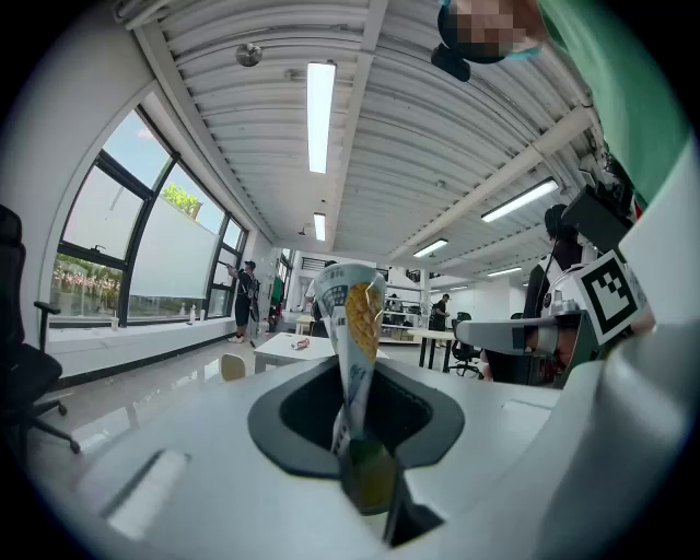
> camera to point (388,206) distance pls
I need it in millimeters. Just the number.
2785
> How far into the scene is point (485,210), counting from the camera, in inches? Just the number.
90.6
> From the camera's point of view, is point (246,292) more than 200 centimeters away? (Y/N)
Y
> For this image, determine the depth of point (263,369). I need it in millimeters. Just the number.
765
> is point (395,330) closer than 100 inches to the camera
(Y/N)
N
